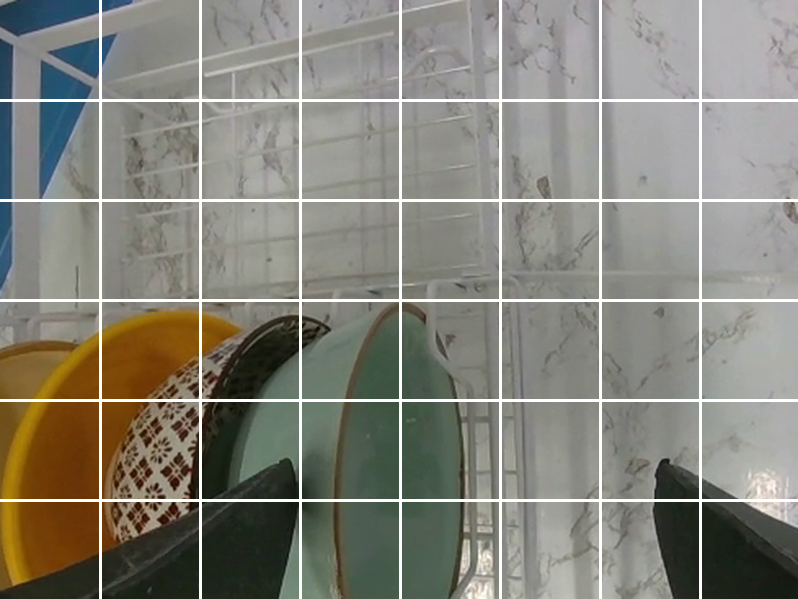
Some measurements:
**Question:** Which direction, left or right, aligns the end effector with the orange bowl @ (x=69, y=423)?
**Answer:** Left

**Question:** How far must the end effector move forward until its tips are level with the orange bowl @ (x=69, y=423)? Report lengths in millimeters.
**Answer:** Approximately 35 millimetres

